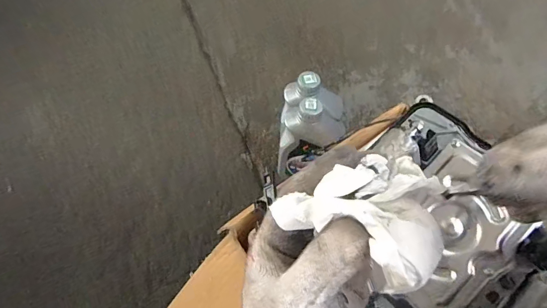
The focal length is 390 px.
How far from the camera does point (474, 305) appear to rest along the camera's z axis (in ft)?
0.98

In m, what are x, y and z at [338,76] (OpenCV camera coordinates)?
(0.167, -0.200, 0.990)

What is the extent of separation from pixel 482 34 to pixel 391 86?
360 millimetres

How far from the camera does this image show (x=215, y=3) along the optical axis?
3.679 feet

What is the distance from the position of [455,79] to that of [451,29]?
7.53 inches

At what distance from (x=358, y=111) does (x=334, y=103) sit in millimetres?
230

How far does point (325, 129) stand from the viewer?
689 millimetres

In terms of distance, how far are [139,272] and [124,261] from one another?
0.113ft

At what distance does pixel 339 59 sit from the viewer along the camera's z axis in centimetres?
102.8

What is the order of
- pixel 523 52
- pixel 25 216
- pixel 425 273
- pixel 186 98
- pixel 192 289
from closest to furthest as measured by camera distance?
pixel 425 273 → pixel 192 289 → pixel 25 216 → pixel 186 98 → pixel 523 52

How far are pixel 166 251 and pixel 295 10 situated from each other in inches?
29.54

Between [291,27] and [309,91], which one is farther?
[291,27]

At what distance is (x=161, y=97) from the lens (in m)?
0.93

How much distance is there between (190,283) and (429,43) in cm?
88.6

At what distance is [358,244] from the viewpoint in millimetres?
199

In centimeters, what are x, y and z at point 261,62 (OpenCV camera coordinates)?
(-3.2, -23.9, 100.6)

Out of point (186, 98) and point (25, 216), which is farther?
point (186, 98)

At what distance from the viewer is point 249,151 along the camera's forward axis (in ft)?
2.81

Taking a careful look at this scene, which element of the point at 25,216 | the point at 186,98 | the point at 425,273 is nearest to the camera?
the point at 425,273

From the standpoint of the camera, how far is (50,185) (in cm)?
81.5

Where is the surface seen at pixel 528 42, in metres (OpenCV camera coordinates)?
(0.699, -0.304, 1.049)

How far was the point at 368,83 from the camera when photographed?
970mm

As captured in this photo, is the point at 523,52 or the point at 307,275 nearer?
the point at 307,275
